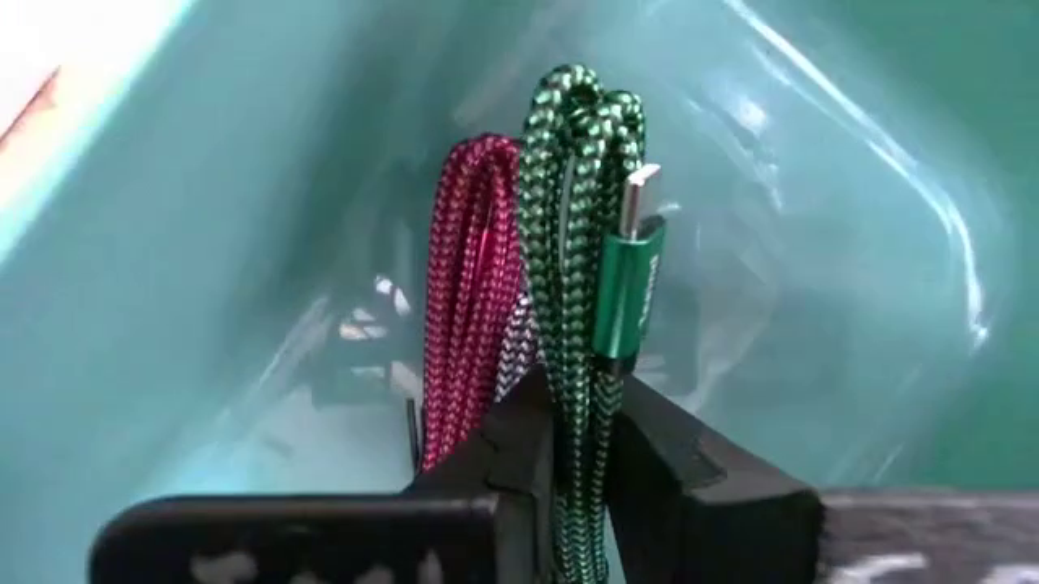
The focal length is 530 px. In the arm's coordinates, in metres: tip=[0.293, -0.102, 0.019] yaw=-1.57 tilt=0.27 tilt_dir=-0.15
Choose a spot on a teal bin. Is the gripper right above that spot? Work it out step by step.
Teal bin: at (215, 236)
Spot straight below the gripper: (568, 357)
Gap right in the picture: about -0.065 m
Gap up in the picture: about 0.029 m
Picture right, in the arm's axes = (cos(yaw), sin(yaw)) = (cos(-1.57), sin(-1.57)) = (0.001, -1.000)
Picture up, in the arm's axes = (-sin(yaw), cos(yaw)) = (1.000, 0.001)
Move = gap right * picture right + gap up * picture up = -0.065 * (0.001, -1.000) + 0.029 * (1.000, 0.001) = (0.029, 0.065) m
Goal = tip + move = (0.293, -0.102) + (0.029, 0.065) = (0.322, -0.037) m
Distance to move = sqrt(0.029^2 + 0.065^2) = 0.071 m
Lined up (within 0.02 m)? 0.071 >= 0.02, so no
